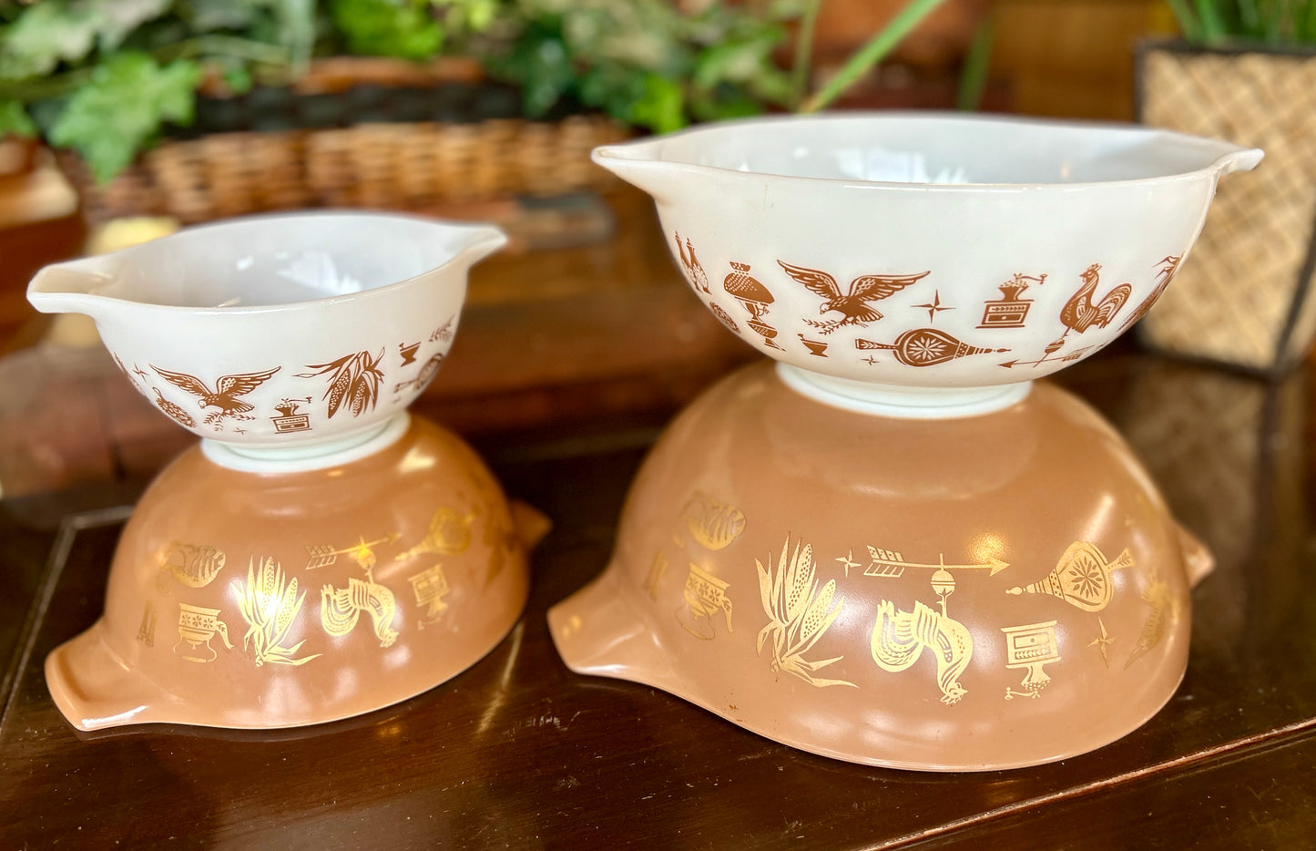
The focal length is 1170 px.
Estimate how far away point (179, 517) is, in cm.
53.2
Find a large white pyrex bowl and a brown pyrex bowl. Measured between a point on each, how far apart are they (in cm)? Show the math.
Large white pyrex bowl: pixel (925, 245), depth ≈ 42.4 cm
Brown pyrex bowl: pixel (896, 581), depth ≈ 48.3 cm
Offset across the image ≈ 13.0 cm
Depth offset = 48.3 − 42.4 = 5.9 cm
Straight-line distance = √(offset across the image² + depth offset²) = √(13.0² + 5.9²) = 14.3 cm
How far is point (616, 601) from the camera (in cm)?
57.3
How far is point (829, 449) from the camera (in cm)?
51.4
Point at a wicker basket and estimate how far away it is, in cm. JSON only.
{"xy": [354, 150], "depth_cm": 84.6}
